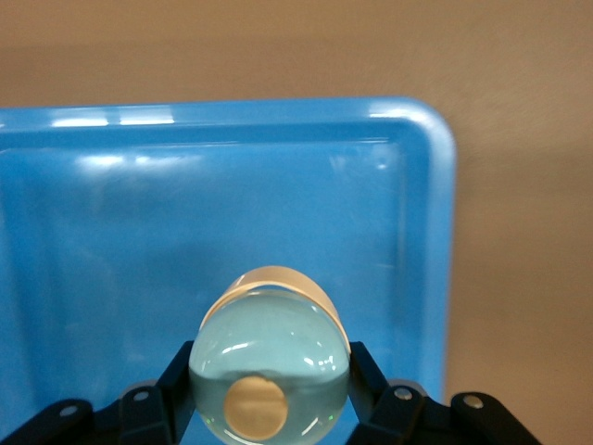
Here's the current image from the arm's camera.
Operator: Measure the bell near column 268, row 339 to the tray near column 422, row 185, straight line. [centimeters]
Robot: Roughly 15.0 cm
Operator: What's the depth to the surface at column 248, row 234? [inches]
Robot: Roughly 9.9 in
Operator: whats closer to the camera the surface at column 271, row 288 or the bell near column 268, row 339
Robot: The bell near column 268, row 339
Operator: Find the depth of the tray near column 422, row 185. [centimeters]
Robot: Roughly 22.3 cm
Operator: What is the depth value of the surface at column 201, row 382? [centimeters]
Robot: Roughly 11.9 cm
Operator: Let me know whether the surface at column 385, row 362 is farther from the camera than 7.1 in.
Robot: Yes
